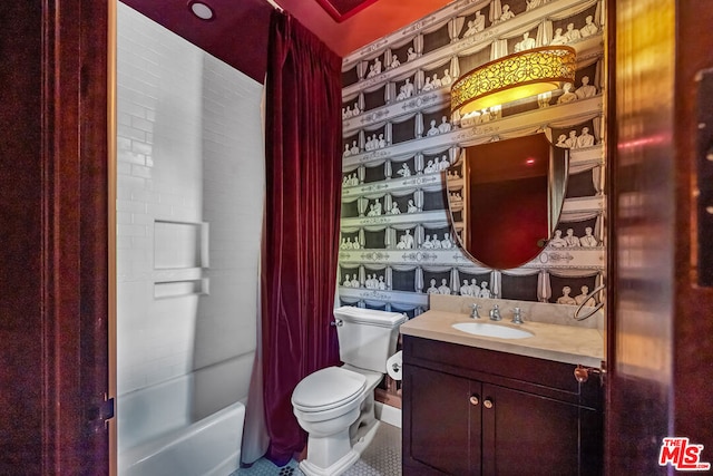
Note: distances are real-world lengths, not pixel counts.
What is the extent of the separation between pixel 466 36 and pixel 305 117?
1113 mm

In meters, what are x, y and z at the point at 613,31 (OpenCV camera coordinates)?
(0.43, -0.35, 0.46)

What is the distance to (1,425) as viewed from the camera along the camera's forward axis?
41cm

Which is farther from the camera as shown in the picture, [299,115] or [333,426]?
[299,115]

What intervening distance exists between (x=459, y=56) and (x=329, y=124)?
0.96 m

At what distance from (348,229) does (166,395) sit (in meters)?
1.59

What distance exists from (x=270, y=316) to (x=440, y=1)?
2181 millimetres

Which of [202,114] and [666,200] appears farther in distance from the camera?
[202,114]

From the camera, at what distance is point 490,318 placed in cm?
151

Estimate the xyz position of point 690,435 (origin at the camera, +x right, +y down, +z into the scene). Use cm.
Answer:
(35, 20, 29)

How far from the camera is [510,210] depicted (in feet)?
5.18

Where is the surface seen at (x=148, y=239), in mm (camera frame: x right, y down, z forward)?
(-1249, 7, 1660)

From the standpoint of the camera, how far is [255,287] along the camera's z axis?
226cm

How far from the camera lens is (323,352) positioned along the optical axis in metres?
1.95

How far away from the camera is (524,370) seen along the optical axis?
1103 mm

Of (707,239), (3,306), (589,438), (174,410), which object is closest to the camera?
(707,239)

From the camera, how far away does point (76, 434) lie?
0.45 metres

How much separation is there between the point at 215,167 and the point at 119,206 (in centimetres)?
66

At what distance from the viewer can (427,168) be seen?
6.01ft

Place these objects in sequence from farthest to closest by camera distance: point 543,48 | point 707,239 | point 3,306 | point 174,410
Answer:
point 174,410 → point 543,48 → point 3,306 → point 707,239

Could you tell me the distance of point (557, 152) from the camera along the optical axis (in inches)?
57.0

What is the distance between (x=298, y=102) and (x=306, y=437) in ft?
6.99
